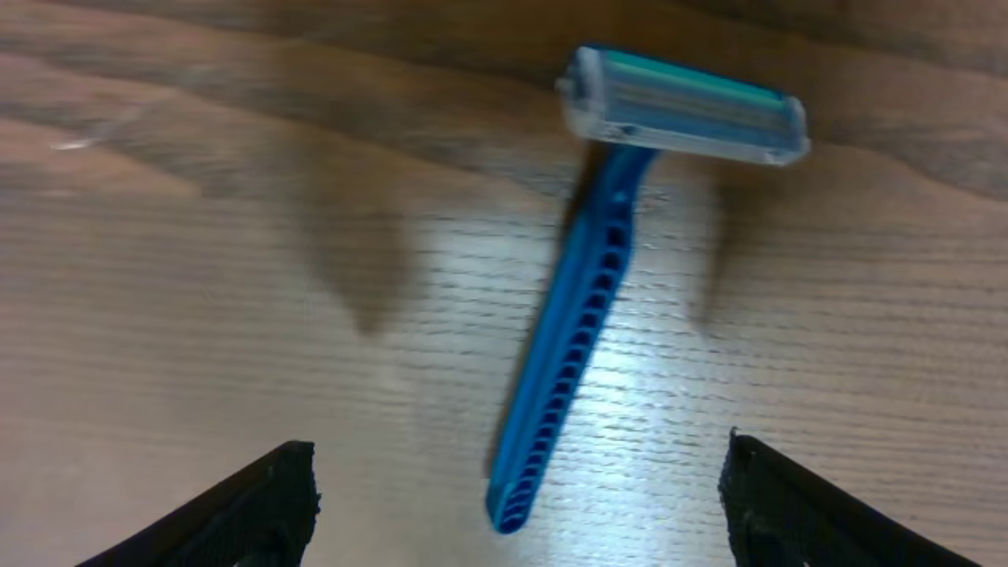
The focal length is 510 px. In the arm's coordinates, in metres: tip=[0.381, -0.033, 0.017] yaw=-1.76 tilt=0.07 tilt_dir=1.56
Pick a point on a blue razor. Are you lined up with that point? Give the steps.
Blue razor: at (586, 322)
Where the gripper would land: (511, 381)
Error right in the image: about 0.016 m
Error up in the image: about 0.019 m
Image right, in the arm's axes = (cos(yaw), sin(yaw)) = (cos(-1.76), sin(-1.76)) = (-0.188, -0.982)
Image up, in the arm's axes = (-sin(yaw), cos(yaw)) = (0.982, -0.188)
Move = error right * image right + error up * image up = 0.016 * (-0.188, -0.982) + 0.019 * (0.982, -0.188) = (0.016, -0.019) m
Goal = tip + move = (0.381, -0.033) + (0.016, -0.019) = (0.397, -0.052) m
Length of the move = sqrt(0.016^2 + (-0.019)^2) = 0.025 m
Lined up (within 0.02 m)? 0.025 >= 0.02, so no
